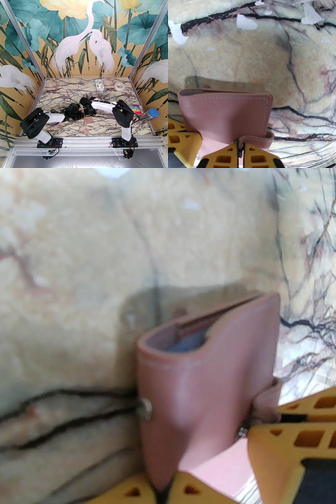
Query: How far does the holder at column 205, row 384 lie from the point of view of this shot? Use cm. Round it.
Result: ~8 centimeters
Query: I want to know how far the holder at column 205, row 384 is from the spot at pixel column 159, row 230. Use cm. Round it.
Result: ~4 centimeters
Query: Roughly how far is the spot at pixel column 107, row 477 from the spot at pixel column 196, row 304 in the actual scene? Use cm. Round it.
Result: ~6 centimeters
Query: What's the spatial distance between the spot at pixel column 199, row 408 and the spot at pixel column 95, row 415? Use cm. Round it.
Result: ~3 centimeters
